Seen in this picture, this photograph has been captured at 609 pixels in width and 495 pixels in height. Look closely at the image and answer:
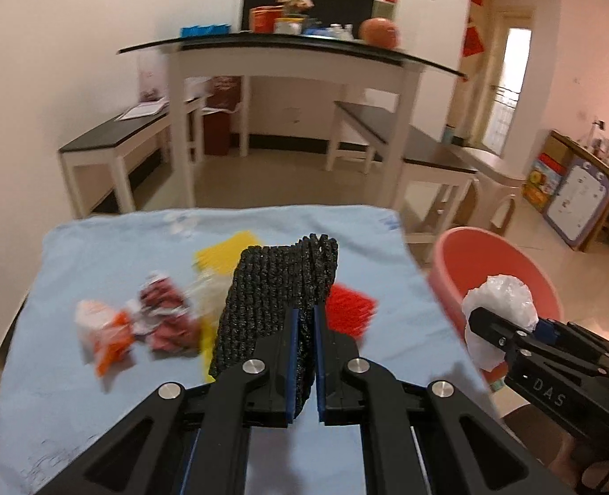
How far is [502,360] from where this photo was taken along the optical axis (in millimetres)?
138

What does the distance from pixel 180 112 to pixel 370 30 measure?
506mm

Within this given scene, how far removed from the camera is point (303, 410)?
0.193m

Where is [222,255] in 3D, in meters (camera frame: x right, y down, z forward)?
(-0.093, 0.009, 0.302)

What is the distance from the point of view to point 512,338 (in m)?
0.121

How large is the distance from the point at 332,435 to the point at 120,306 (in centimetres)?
24.2

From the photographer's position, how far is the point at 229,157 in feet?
5.495

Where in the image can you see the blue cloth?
(82, 394)

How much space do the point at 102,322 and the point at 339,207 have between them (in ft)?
1.094

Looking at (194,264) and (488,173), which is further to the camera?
(488,173)

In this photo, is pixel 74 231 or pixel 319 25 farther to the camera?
pixel 319 25

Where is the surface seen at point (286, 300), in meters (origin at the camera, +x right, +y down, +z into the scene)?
(-0.009, 0.028, 0.140)

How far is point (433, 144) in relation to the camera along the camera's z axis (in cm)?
95.7

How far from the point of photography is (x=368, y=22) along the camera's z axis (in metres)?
0.407

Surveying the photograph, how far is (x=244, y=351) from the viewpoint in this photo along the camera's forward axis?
0.123 metres

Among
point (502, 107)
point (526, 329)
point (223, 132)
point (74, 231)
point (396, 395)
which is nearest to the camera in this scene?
point (396, 395)

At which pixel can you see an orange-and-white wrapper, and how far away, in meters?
[104, 336], 0.177 meters

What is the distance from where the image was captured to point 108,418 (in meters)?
0.152

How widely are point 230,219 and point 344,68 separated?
18.64 inches
